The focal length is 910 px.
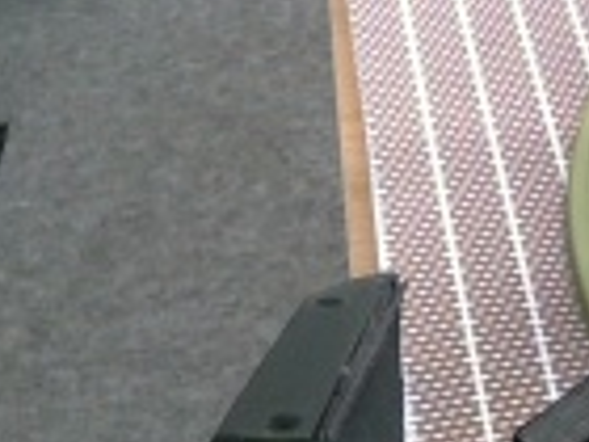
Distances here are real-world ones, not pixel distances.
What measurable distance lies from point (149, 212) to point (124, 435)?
25.4cm

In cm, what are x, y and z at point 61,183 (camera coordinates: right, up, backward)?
(-24.1, 3.8, -108.8)

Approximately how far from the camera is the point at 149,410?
90.9 centimetres

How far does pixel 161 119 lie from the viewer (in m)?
1.117

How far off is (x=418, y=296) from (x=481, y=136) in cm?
4.1

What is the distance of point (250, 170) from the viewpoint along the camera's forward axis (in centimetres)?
105.5

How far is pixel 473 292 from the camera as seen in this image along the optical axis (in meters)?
0.169

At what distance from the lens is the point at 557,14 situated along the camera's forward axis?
8.16 inches

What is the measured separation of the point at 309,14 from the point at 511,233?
104.2 centimetres

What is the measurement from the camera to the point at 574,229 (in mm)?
166

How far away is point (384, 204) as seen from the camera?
0.603 ft

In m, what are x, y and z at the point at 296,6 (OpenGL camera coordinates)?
(0.011, 0.267, -1.197)

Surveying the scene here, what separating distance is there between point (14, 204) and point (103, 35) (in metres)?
0.254

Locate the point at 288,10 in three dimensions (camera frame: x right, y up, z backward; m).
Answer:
(0.000, 0.260, -1.193)

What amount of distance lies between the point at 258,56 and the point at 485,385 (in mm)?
1024

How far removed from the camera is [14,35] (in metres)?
1.232

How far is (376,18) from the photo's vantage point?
0.214m
